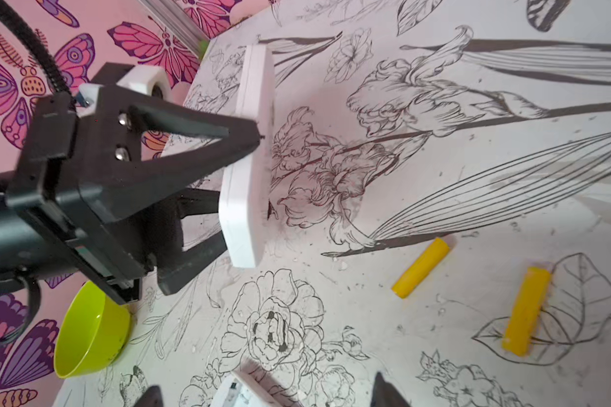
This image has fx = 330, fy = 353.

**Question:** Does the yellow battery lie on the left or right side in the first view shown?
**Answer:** Right

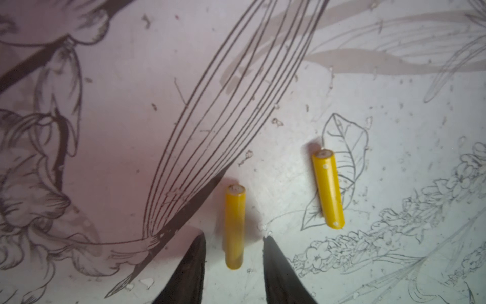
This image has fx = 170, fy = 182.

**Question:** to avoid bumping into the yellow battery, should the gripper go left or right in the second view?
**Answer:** Left

